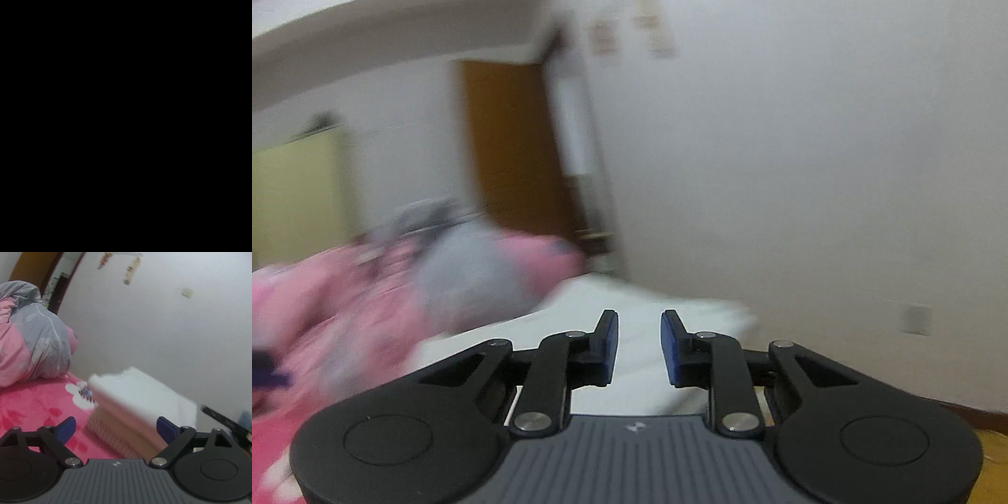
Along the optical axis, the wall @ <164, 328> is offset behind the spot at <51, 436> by 99.3 cm.
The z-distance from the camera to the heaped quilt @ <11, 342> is 32.5 cm.
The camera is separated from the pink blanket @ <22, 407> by 33.8 cm.
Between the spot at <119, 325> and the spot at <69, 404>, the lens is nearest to the spot at <69, 404>.
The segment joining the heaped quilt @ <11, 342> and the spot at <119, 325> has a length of 97.0 cm.
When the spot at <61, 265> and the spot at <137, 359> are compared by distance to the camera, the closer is the spot at <137, 359>.
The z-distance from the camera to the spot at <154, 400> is 33.9 cm.
